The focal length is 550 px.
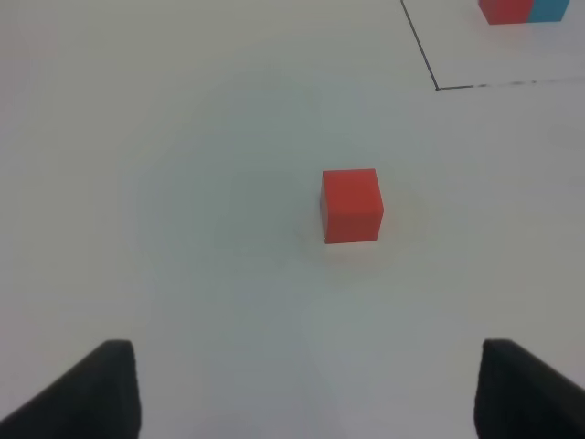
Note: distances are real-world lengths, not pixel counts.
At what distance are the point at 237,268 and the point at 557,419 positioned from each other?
312 mm

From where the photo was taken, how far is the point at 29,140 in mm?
456

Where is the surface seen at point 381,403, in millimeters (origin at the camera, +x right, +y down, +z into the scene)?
(51, 109, 336)

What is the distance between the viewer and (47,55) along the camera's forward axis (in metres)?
0.521

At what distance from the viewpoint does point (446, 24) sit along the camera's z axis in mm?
580

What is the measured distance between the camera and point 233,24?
56.2cm

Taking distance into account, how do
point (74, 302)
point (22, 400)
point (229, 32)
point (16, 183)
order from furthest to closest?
point (229, 32) → point (16, 183) → point (74, 302) → point (22, 400)

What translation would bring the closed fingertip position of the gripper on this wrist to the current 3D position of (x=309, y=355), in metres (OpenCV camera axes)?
(0.004, 0.054, 0.230)

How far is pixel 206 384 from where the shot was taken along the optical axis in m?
0.339

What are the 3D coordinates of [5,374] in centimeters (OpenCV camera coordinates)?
(-17.6, 9.1, 33.8)

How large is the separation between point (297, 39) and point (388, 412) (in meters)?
0.371

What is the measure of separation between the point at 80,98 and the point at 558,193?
0.409 m

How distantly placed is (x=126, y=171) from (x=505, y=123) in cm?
32.7

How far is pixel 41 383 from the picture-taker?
335mm

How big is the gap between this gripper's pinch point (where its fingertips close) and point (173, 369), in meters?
0.242

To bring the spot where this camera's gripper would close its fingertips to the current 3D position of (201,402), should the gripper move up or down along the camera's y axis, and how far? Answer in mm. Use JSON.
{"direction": "down", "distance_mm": 77}

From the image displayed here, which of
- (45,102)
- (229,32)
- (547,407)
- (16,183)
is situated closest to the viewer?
(547,407)

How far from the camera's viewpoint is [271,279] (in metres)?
0.387

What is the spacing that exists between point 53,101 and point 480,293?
0.384 m

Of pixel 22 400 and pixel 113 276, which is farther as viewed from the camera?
pixel 113 276

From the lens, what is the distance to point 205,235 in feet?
1.339

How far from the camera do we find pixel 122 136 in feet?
1.524

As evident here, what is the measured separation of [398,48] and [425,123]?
4.19 inches

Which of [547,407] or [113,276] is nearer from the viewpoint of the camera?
[547,407]

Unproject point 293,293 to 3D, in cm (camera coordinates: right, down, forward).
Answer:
(-0.3, 4.8, 38.1)

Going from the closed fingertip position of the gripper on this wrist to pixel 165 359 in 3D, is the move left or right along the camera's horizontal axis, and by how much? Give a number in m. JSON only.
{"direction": "left", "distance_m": 0.086}

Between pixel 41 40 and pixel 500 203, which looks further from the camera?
pixel 41 40
